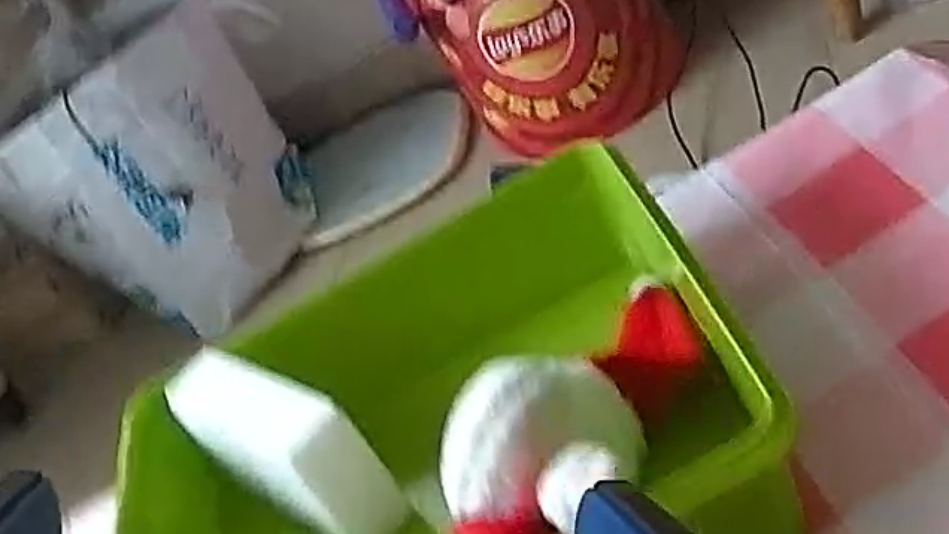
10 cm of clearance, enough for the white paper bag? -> No.
